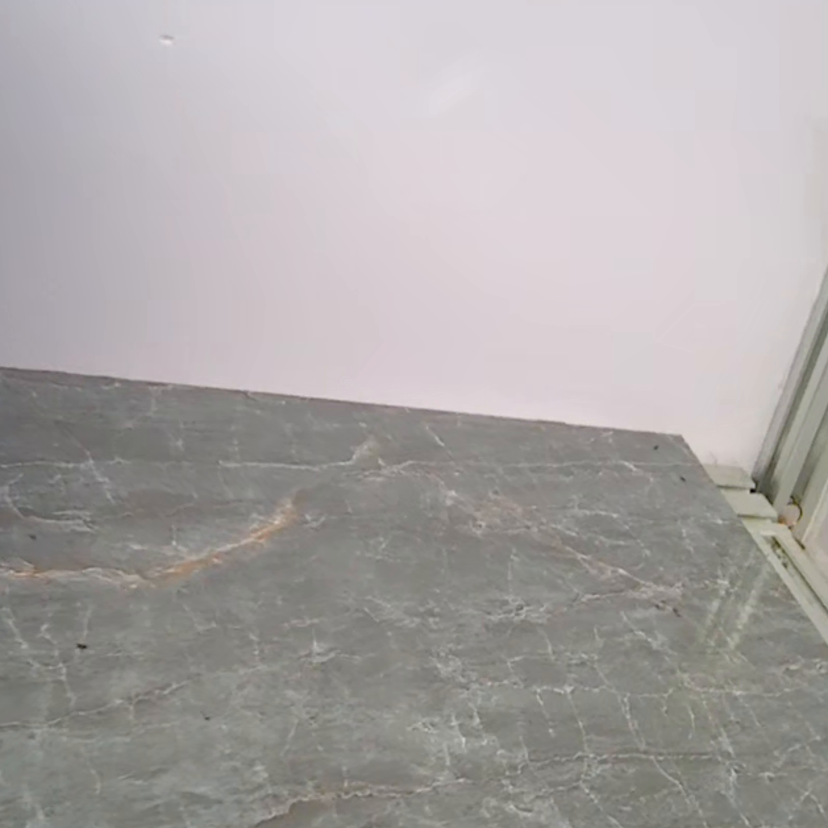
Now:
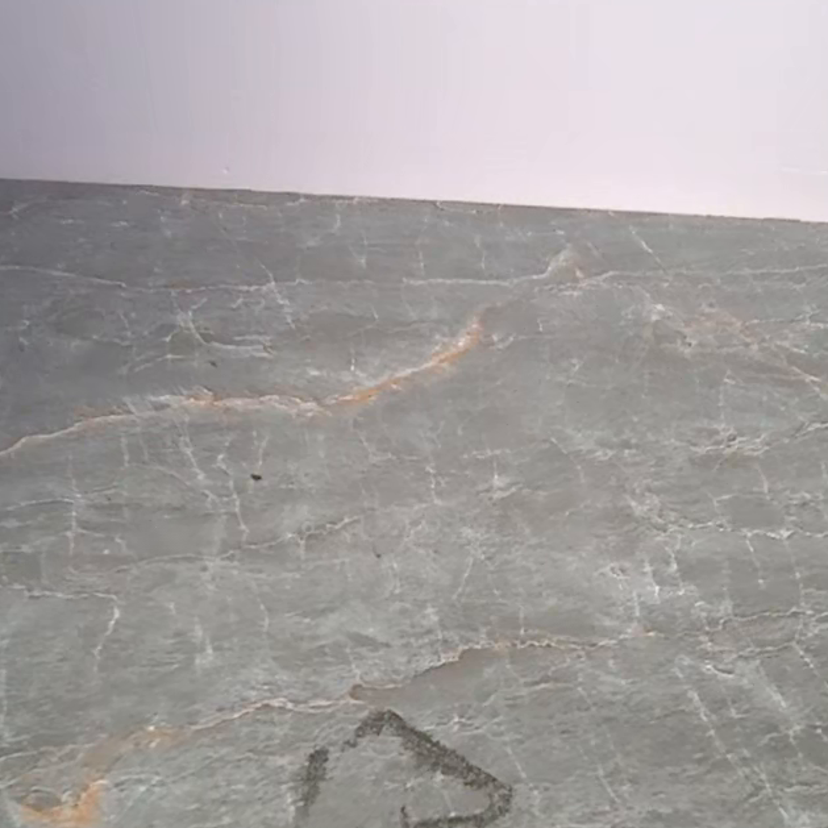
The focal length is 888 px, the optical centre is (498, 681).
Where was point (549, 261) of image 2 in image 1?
[354, 450]
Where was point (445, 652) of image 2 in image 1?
[276, 806]
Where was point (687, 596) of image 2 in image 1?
[490, 746]
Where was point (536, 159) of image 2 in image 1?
[339, 361]
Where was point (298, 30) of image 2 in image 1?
[117, 241]
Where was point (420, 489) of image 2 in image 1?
[245, 654]
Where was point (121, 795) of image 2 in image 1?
out of view
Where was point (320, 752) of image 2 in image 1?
out of view
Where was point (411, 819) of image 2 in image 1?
out of view
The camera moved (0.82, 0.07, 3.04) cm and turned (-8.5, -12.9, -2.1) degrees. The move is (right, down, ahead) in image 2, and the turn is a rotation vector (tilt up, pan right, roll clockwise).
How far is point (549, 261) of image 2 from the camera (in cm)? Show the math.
Same point in image 1: (354, 450)
Lens distortion: small, but non-square pixels can throw off triangulation
Depth by eye ≈ 36.9 cm
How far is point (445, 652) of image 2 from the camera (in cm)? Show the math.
Same point in image 1: (276, 806)
Lens distortion: small
Corrected for the turn = (276, 806) rotated by (8.5, 12.9, 2.1) degrees = (480, 667)
Parallax in x = 480 − 445 = 35 px
Pixels from centre = 480 − 498 = -18 px
Depth = (focal length × move right − pixels from centre × move ahead) ÷ parallax = (888 × 0.82 − (-18) × 3.04) ÷ 35 = (728.16 − (-54.72)) ÷ 35 = 782.88 ÷ 35 = 22.4 cm
